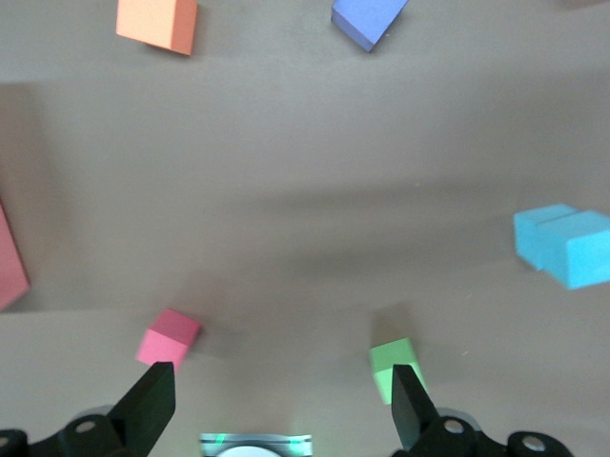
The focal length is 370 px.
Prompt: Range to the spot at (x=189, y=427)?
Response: 25.5 inches.

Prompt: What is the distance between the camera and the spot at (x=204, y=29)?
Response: 17.6 inches.

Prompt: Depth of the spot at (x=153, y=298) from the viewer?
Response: 22.4 inches.

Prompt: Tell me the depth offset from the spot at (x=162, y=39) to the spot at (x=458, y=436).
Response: -11.7 inches.

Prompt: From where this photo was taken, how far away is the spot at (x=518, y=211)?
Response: 19.7 inches.

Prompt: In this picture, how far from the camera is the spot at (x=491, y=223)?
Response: 19.9 inches.

